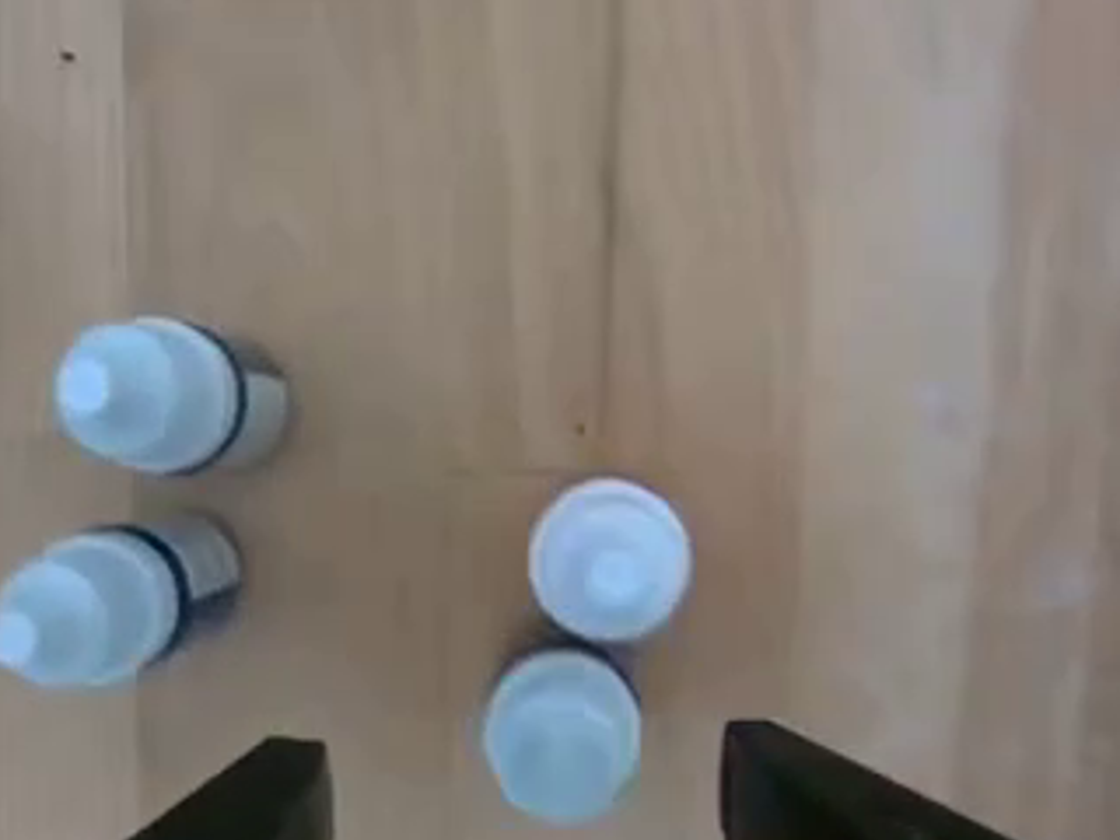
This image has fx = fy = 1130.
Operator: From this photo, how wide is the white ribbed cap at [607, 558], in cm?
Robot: approx. 1.7 cm
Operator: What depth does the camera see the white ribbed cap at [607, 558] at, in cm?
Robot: approx. 11.2 cm
